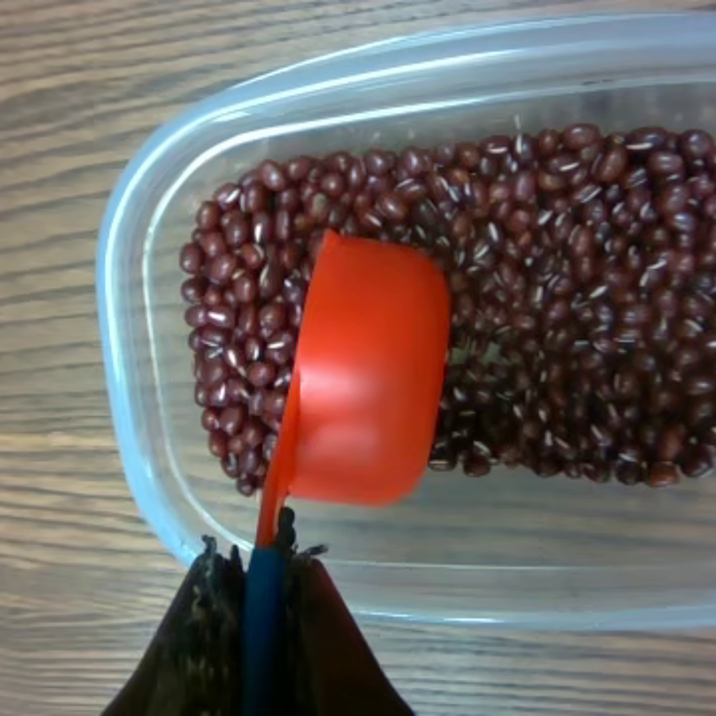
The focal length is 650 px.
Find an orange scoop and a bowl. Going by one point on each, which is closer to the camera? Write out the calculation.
Orange scoop: pixel (357, 426), depth: about 12.9 cm
Bowl: pixel (512, 547), depth: about 20.7 cm
Compare the depths: 12.9 < 20.7
Answer: orange scoop
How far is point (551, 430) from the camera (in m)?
0.174
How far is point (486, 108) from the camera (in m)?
0.182
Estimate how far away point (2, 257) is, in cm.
22.6
